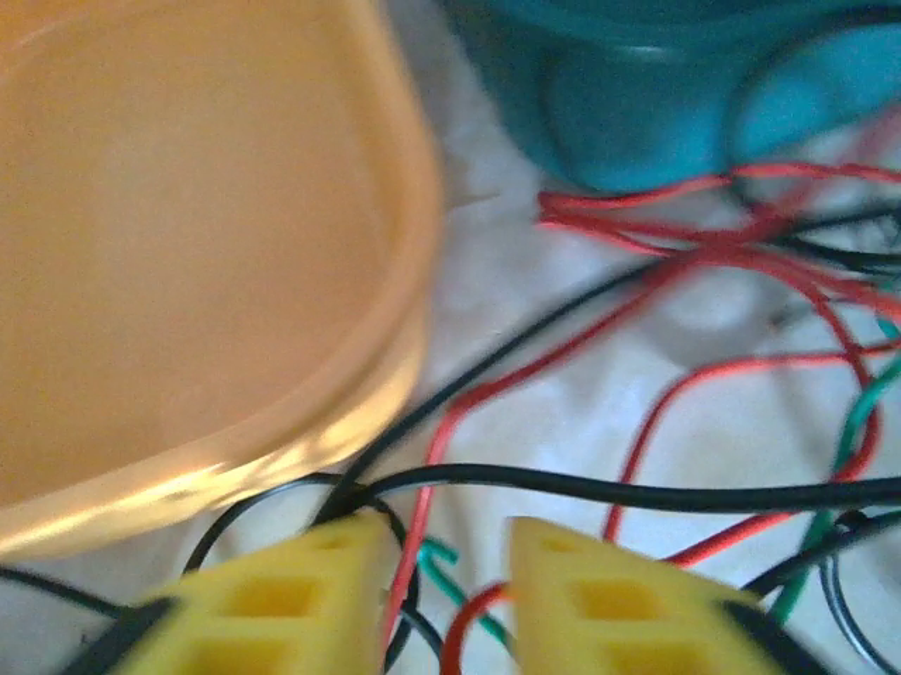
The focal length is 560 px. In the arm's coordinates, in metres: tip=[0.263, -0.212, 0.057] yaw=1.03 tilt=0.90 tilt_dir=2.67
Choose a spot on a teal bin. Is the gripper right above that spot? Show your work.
Teal bin: pixel (611, 90)
Where the gripper would land: (460, 561)
Offset right in the image ≈ 0.038 m
Offset up in the image ≈ 0.095 m
Image right, in the arm's axes = (cos(yaw), sin(yaw)) = (cos(1.03), sin(1.03)) = (0.515, 0.857)
Image up, in the arm's axes = (-sin(yaw), cos(yaw)) = (-0.857, 0.515)
Move = offset right × image right + offset up × image up = 0.038 × (0.515, 0.857) + 0.095 × (-0.857, 0.515) = (-0.062, 0.081) m
New position = tip + move = (0.263, -0.212) + (-0.062, 0.081) = (0.201, -0.131) m
Distance to move = √((-0.062)² + 0.081²) = 0.102 m
Lined up (within 0.02 m)? 0.102 ≥ 0.02, so no
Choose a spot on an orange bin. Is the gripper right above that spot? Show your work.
Orange bin: pixel (220, 193)
Where the gripper would land: (460, 561)
Offset right in the image ≈ -0.081 m
Offset up in the image ≈ 0.118 m
Image right, in the arm's axes = (cos(yaw), sin(yaw)) = (cos(1.03), sin(1.03)) = (0.515, 0.857)
Image up, in the arm's axes = (-sin(yaw), cos(yaw)) = (-0.857, 0.515)
Move = offset right × image right + offset up × image up = -0.081 × (0.515, 0.857) + 0.118 × (-0.857, 0.515) = (-0.143, -0.009) m
New position = tip + move = (0.263, -0.212) + (-0.143, -0.009) = (0.120, -0.221) m
Distance to move = √((-0.143)² + (-0.009)²) = 0.143 m
Lined up (within 0.02 m)? 0.143 ≥ 0.02, so no
